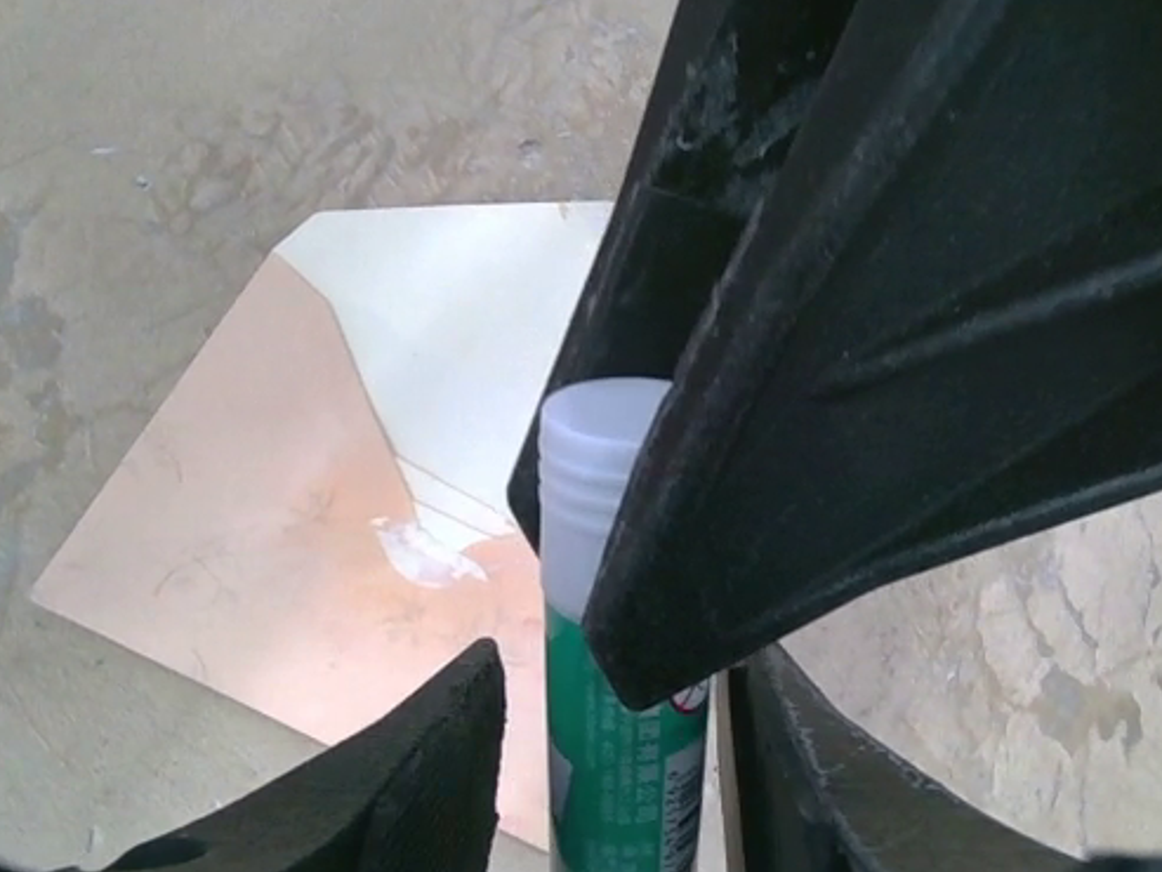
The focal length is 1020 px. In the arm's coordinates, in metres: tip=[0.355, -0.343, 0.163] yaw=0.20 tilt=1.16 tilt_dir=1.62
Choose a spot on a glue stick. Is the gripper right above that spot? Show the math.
Glue stick: pixel (621, 830)
Spot straight below the gripper: (625, 650)
Gap right in the picture ≈ -0.009 m
Gap up in the picture ≈ -0.024 m
Picture right, in the arm's axes = (cos(yaw), sin(yaw)) = (cos(0.20), sin(0.20)) = (0.980, 0.199)
Picture up, in the arm's axes = (-sin(yaw), cos(yaw)) = (-0.199, 0.980)
Move = gap right × picture right + gap up × picture up = -0.009 × (0.980, 0.199) + (-0.024) × (-0.199, 0.980) = (-0.004, -0.025) m
Goal = tip + move = (0.355, -0.343) + (-0.004, -0.025) = (0.351, -0.368) m
Length of the move = √((-0.004)² + (-0.025)²) = 0.025 m
Lined up (within 0.02 m)? 0.025 ≥ 0.02, so no
